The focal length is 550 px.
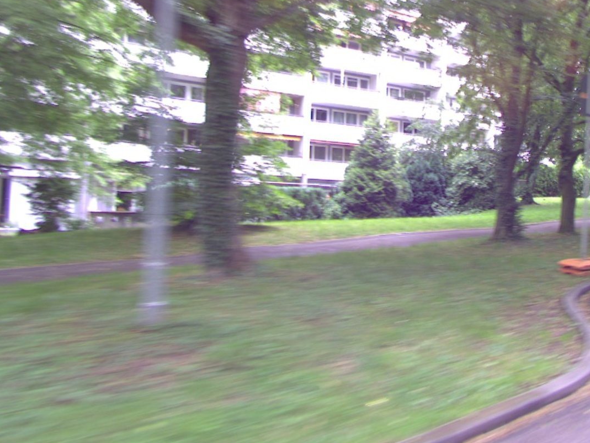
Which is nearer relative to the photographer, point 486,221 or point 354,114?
point 486,221

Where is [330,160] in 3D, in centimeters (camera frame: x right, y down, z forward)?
(269, -428, 4002)

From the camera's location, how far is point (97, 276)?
29.2 feet

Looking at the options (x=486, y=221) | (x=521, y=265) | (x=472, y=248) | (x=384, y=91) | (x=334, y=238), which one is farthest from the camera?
(x=384, y=91)

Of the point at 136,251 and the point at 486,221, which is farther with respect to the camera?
the point at 486,221

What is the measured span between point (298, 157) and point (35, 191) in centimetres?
1760

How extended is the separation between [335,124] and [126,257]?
2783 cm

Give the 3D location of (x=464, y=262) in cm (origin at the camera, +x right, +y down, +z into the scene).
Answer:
(275, 65, 866)

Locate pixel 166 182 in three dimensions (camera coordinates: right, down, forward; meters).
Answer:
(-1.21, -0.37, 5.48)

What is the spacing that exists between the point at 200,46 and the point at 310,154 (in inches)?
1288

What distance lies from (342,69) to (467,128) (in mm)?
22481

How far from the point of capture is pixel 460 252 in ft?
35.6

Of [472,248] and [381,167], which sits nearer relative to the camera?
[472,248]

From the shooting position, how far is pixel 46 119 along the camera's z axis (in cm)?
1887

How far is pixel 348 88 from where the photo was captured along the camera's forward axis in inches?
1522

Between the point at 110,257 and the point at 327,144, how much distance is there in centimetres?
2910

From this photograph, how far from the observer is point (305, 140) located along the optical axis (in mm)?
36187

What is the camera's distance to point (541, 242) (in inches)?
454

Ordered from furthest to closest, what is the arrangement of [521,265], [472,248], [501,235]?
[501,235], [472,248], [521,265]

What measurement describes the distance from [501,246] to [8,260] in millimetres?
9866

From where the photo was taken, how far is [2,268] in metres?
10.9

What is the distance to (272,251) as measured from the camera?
41.1ft

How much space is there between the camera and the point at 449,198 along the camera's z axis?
31354 millimetres
